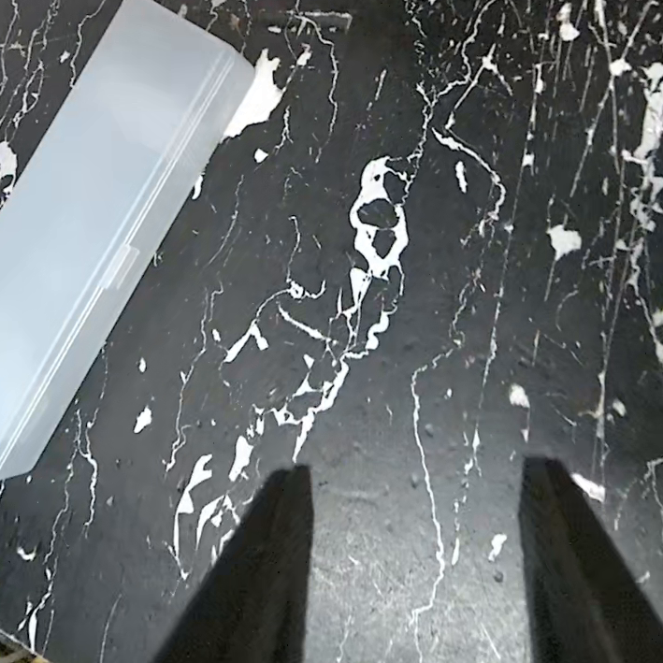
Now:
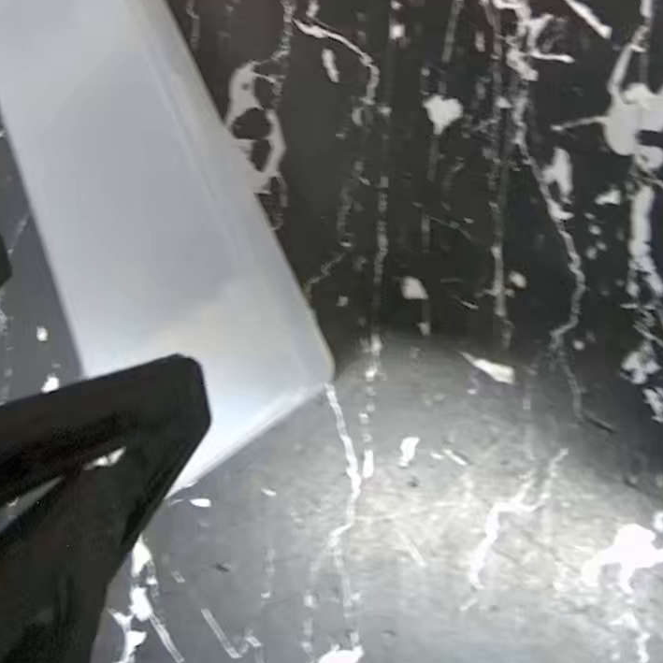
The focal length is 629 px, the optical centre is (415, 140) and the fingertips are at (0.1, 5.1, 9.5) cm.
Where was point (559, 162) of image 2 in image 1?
out of view
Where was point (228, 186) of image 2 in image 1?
[347, 267]
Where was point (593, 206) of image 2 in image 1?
out of view
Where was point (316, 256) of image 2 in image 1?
[427, 347]
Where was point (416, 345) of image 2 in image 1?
[515, 449]
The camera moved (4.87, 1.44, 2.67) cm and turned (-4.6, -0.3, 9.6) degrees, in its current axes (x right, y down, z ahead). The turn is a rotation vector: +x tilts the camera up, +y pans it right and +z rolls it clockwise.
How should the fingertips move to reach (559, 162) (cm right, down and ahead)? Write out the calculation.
Match in image 1: out of view, so can't triangulate
Estimated depth: about 18.1 cm
Right of the camera = (x - centre x) * depth / focal length = (559 - 415) * 18.1 / 629 = 4.1 cm
Down from the camera = (y - centre y) * depth / focal length = (162 - 140) * 18.1 / 629 = 0.6 cm
From the fingertips = (right, down, depth) - fingertips = (4.1, 0.6, 18.1) - (0.1, 5.1, 9.5) = (4.0, -4.5, 8.6) cm
Would the fingertips close on that exact spot? no
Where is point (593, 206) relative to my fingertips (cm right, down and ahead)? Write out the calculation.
Match in image 1: out of view, so can't triangulate
Estimated depth: about 17.6 cm
Right of the camera = (x - centre x) * depth / focal length = (593 - 415) * 17.6 / 629 = 5.0 cm
Down from the camera = (y - centre y) * depth / focal length = (206 - 140) * 17.6 / 629 = 1.8 cm
From the fingertips = (right, down, depth) - fingertips = (5.0, 1.8, 17.6) - (0.1, 5.1, 9.5) = (4.9, -3.3, 8.1) cm
Would the fingertips close on that exact spot? no
